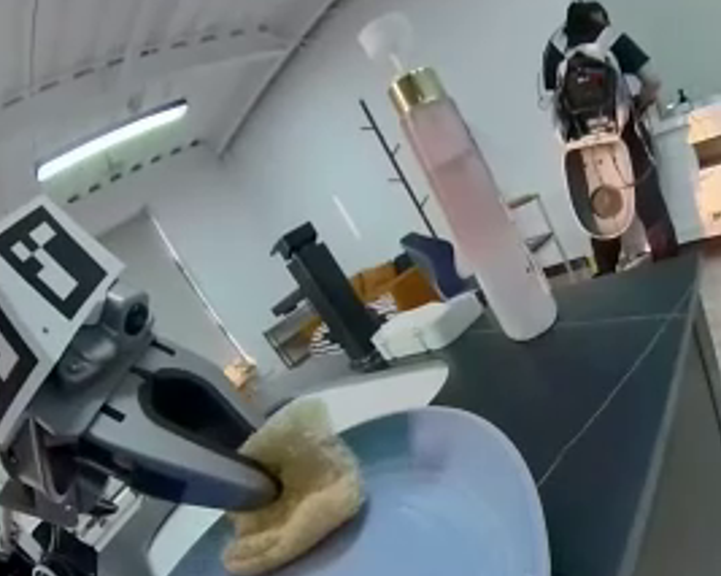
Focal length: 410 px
Say which is more distant from the camera: the spot at column 514, row 58 or the sponge @ column 301, row 490. The spot at column 514, row 58
Farther one, the spot at column 473, row 247 or the spot at column 660, row 220? The spot at column 660, row 220
How far would I have to move to get from the spot at column 252, row 312 to the sponge @ column 301, row 490 in a straight line? (in feet) 16.9 feet
Please determine whether the spot at column 252, row 312 is closer to the camera than the spot at column 265, row 109. No
distance camera the spot at column 287, row 563
(in feet) 0.7 feet
For this image, determine the depth of the spot at column 330, row 209. (in feet) 14.7 feet
